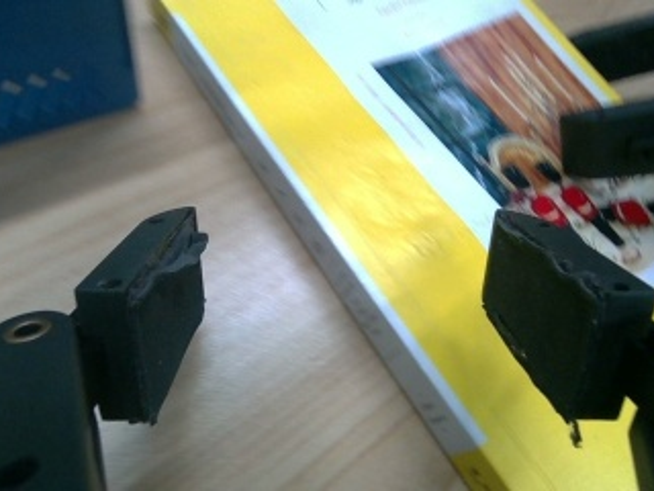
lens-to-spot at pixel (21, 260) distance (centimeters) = 11.3
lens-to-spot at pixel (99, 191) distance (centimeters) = 12.8
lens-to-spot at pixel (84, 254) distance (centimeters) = 11.8
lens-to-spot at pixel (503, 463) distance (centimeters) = 10.3
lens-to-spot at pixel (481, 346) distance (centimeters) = 11.5
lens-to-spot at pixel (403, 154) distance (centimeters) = 14.1
